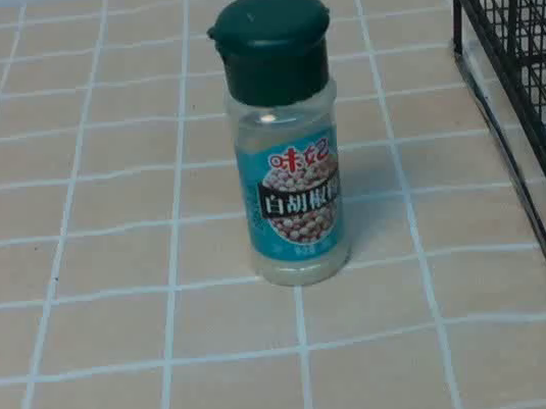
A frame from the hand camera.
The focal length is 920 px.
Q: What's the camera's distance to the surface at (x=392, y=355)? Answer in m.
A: 0.308 meters
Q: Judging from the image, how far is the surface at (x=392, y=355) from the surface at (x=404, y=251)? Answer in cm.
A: 5.3 centimeters
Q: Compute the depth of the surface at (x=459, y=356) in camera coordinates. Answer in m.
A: 0.304 meters
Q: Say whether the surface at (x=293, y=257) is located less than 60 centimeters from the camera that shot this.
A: yes
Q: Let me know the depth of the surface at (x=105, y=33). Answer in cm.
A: 52.0 centimeters
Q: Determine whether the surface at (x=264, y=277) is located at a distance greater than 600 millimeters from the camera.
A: no
